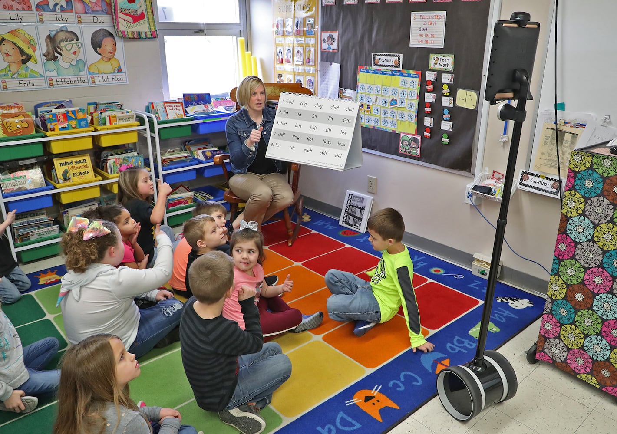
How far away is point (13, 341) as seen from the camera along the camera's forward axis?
2.07m

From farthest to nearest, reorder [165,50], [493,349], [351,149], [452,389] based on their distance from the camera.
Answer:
1. [165,50]
2. [351,149]
3. [493,349]
4. [452,389]

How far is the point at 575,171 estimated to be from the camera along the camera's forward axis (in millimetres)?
2121

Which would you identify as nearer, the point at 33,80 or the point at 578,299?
the point at 578,299

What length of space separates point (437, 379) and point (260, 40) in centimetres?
350

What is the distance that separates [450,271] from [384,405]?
1435 millimetres

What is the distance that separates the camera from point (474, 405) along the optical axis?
2.00 meters

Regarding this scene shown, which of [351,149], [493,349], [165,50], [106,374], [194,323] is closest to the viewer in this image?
[106,374]

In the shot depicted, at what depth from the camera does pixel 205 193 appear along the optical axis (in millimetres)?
4336

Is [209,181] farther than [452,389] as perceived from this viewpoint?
Yes

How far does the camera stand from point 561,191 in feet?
9.27

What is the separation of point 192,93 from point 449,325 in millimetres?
2773

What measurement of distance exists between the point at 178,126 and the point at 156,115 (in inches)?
7.2

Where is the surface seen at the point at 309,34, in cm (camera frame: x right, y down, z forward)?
(1, -151, 411)

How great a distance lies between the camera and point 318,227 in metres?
4.17

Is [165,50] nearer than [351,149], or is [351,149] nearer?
[351,149]

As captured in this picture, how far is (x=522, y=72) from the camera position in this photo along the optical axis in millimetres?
1763

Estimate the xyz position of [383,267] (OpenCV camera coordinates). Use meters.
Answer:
(0.40, 0.27, 2.63)

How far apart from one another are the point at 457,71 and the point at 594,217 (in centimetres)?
144

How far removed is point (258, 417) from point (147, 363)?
0.76 m

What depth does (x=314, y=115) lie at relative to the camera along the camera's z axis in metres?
3.44

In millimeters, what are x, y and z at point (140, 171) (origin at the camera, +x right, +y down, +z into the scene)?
(-1002, -271, 2979)

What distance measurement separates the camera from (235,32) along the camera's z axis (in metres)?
4.61
